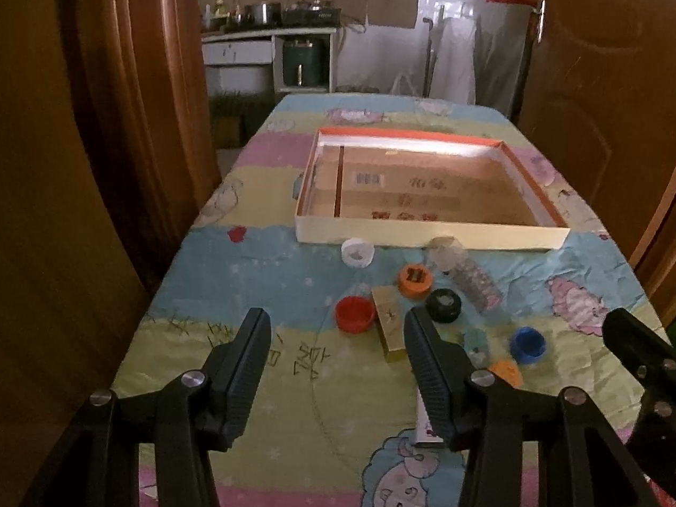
the red cap @ (356, 313) physical width - 1.2 inches
the blue cap @ (527, 342) to the red cap @ (356, 313) dist - 5.6 inches
the pastel cartoon cloth @ (326, 469) / the wooden block @ (391, 320) distance - 4.7 inches
